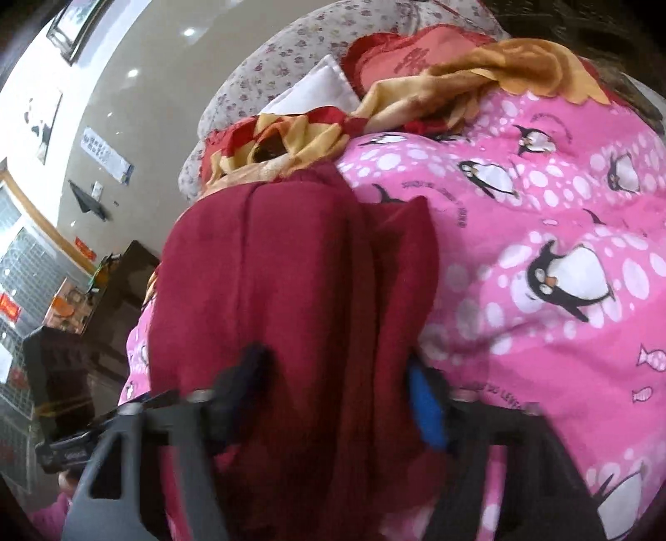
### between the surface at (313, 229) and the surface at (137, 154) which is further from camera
The surface at (137, 154).

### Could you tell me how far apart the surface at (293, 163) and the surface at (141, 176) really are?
1.497 metres.

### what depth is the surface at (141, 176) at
1.118 metres.

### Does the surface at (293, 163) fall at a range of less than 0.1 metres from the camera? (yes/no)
No.

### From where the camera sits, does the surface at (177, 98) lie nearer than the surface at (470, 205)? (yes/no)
No.

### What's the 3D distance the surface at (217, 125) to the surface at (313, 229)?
0.880 metres.

